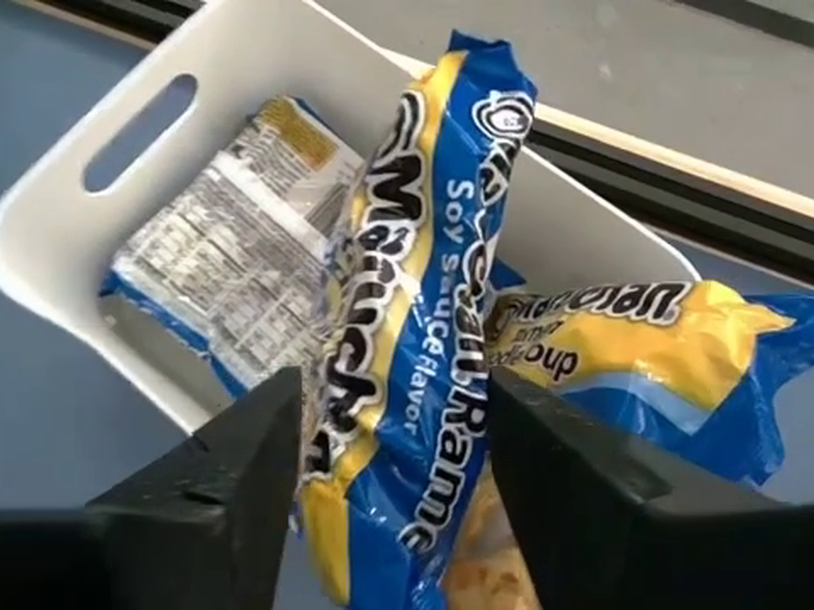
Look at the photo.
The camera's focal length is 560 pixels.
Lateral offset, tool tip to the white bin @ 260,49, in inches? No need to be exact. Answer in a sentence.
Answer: To line the gripper up with the white bin @ 260,49, it needs to move 2 inches left.
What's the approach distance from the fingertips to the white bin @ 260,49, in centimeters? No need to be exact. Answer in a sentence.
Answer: The remaining forward travel before the fingers are even with the white bin @ 260,49 is 13 centimeters.
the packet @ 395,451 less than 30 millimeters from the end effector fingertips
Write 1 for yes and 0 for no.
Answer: 1
